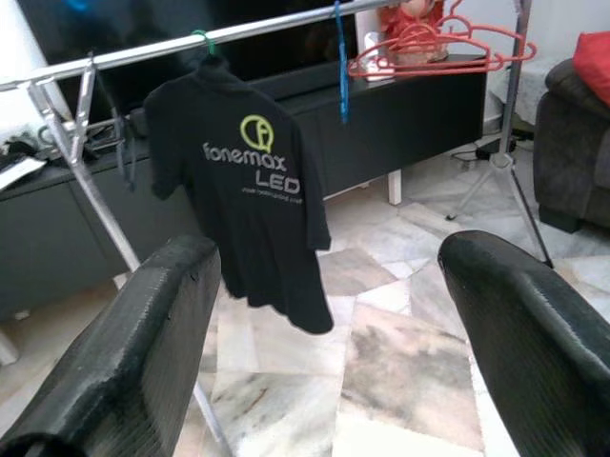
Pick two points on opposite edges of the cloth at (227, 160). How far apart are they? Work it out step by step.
Physical size ~ 49.6 cm
Opposite edges: (168, 82), (321, 285)
Size in pixels = sqrt((321 - 168)**2 + (285 - 82)**2) = 254 px
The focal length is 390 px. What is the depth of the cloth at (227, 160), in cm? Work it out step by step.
Distance = focal length * physical size / size in pixels = 390 * 49.6 / 254 = 76.2 cm
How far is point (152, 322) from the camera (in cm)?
6.3
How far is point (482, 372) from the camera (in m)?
0.09
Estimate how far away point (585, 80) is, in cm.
102.2
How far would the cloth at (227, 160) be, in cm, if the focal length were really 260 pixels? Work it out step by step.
Distance = focal length * physical size / size in pixels = 260 * 49.6 / 254 = 50.8 cm
